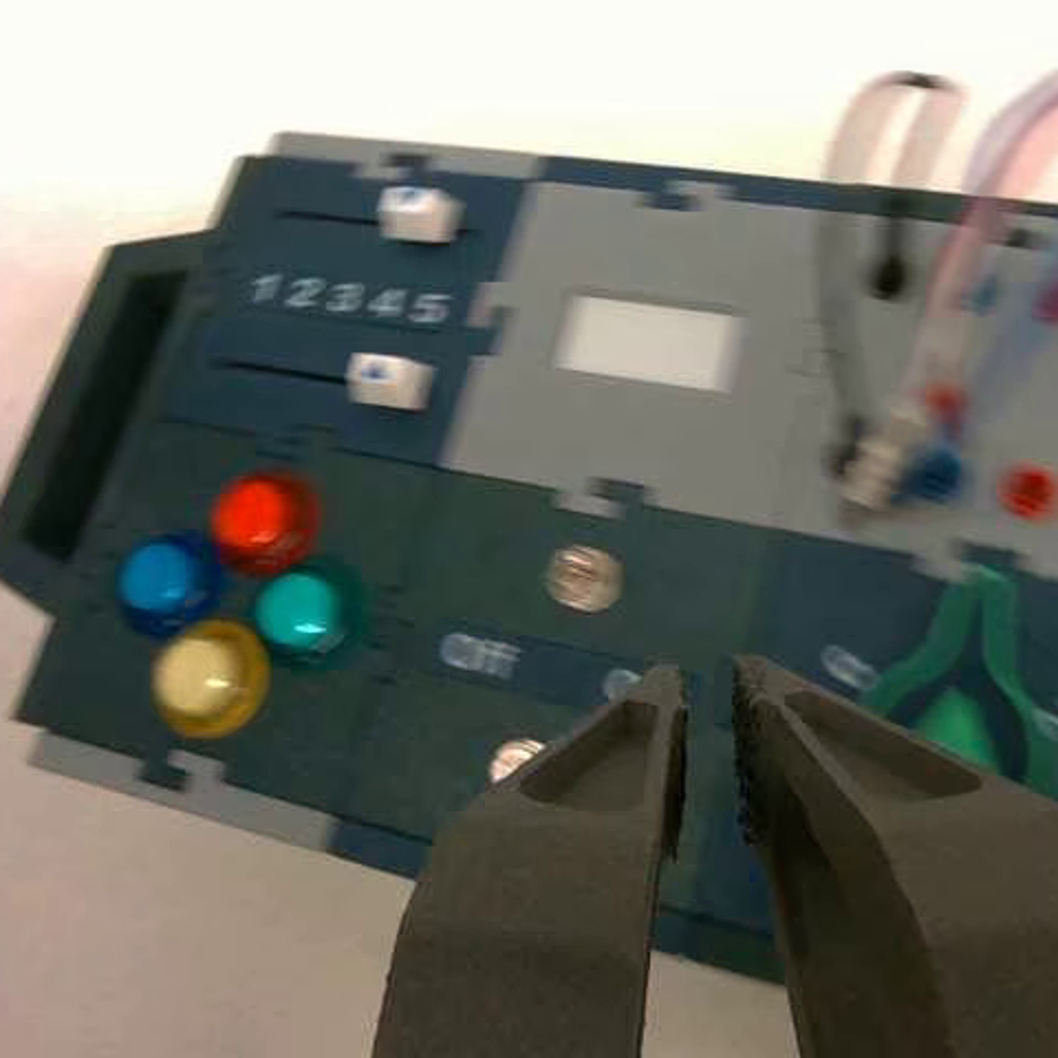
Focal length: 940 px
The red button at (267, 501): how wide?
3.0 cm
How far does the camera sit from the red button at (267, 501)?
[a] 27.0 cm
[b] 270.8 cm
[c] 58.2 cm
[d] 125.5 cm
a
